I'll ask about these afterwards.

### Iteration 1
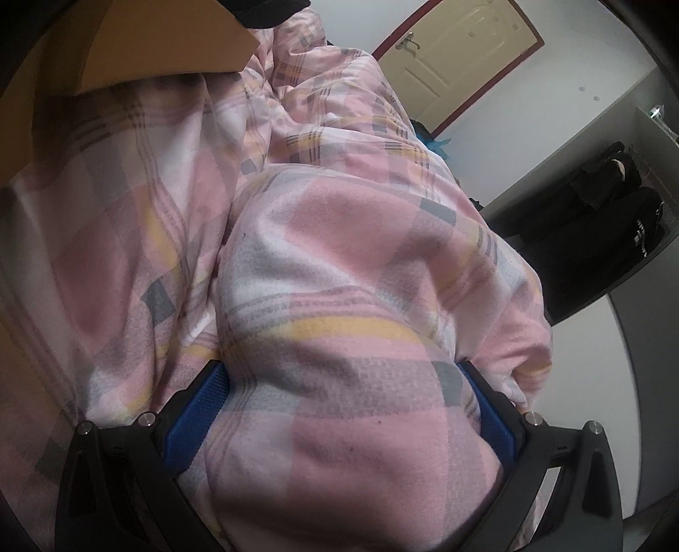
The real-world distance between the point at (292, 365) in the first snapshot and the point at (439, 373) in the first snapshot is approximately 4.1 cm.

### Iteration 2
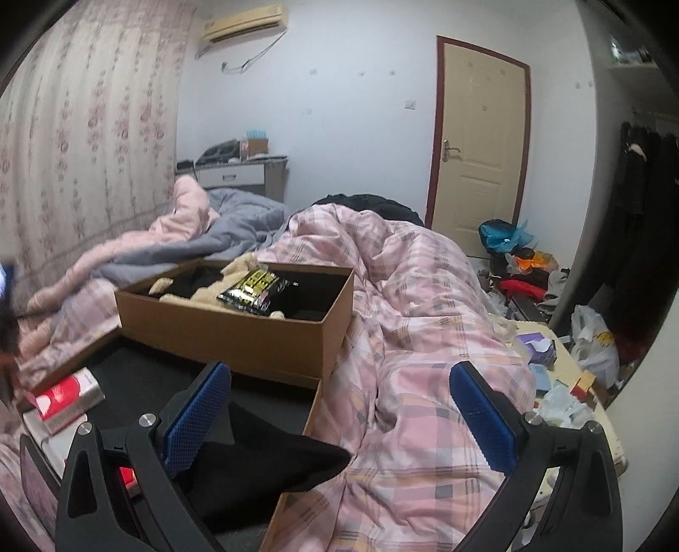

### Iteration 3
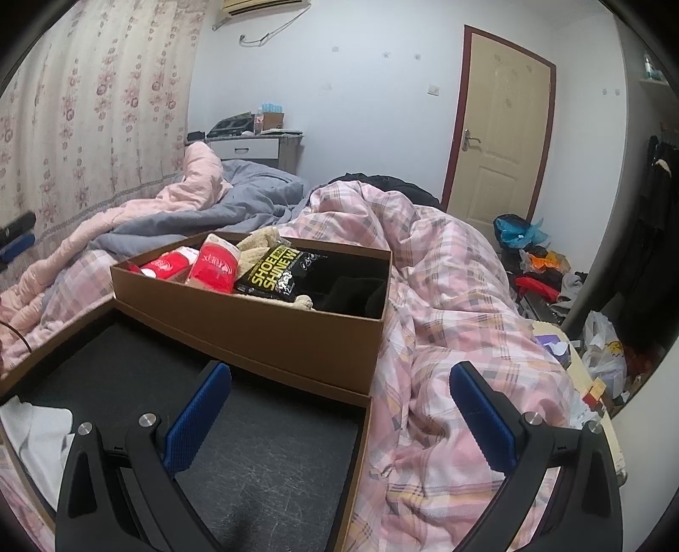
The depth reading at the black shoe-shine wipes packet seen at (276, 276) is 30.4 cm.
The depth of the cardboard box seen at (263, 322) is 18.4 cm.
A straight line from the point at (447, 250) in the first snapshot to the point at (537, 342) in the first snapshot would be 6.4 cm long.
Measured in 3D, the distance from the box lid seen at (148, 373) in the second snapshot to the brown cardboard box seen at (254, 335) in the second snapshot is 16.5 cm.
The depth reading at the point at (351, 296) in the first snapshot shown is 7.7 cm.
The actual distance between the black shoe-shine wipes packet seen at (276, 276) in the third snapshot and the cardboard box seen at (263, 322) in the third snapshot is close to 12.8 cm.
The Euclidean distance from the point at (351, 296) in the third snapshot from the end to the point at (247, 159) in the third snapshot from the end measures 14.4 cm.
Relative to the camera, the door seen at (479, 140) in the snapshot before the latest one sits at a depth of 171.6 cm.
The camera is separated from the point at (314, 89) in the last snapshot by 163.1 cm.
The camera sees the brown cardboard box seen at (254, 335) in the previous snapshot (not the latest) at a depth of 23.4 cm.
